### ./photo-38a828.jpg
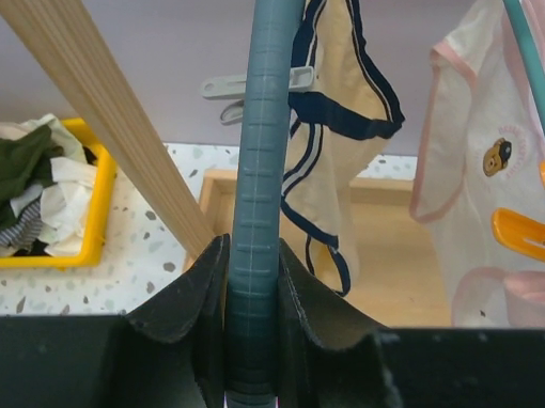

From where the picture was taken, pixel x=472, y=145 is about 0.27 m away.
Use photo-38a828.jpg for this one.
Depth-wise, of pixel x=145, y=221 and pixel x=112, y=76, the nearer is pixel x=112, y=76.
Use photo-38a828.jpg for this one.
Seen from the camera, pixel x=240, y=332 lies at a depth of 0.10 m.
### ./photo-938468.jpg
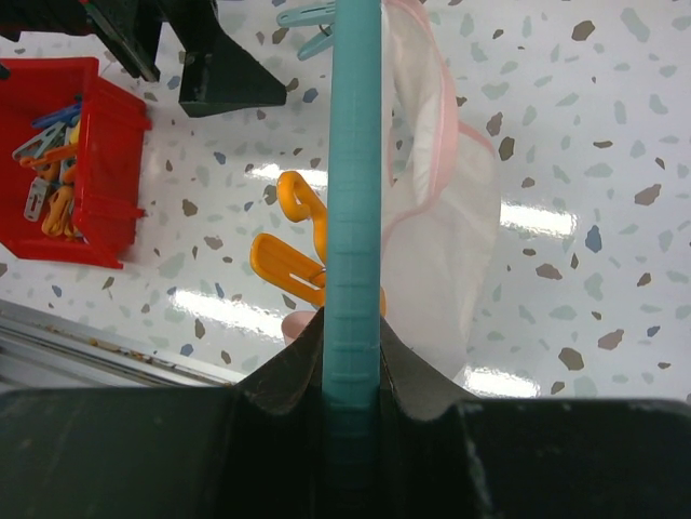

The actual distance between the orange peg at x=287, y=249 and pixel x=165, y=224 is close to 0.34 m.
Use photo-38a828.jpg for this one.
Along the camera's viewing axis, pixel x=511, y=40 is 0.23 m out.
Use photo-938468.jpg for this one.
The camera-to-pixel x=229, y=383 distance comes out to 0.41 m.
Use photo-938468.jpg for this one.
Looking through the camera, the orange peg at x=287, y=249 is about 0.14 m away.
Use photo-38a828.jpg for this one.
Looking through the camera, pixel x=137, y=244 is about 0.63 m away.
